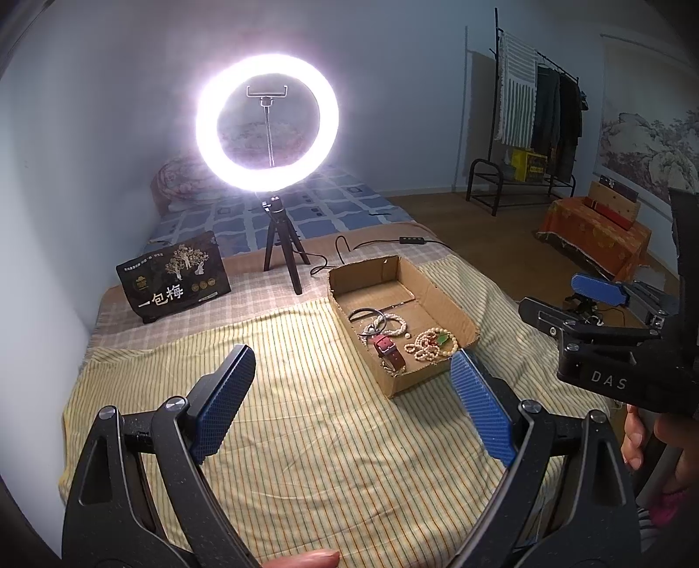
[INFO] the box seen at (393,306) depth from viewpoint: 51.3 cm
[INFO] measured distance the point at (192,348) to the box seen at (393,306): 39.4 cm
[INFO] the point at (489,183)/the point at (128,254) farther from lens: the point at (489,183)
[INFO] depth to the point at (371,245): 72.3 cm
[INFO] the point at (299,162) vs the point at (498,436) farther: the point at (299,162)
[INFO] depth reading for the point at (192,348): 42.3 cm
[INFO] sensor-to-point at (327,97) distance: 41.6 cm
[INFO] 3D dist the point at (498,436) to the point at (299,162): 51.0 cm
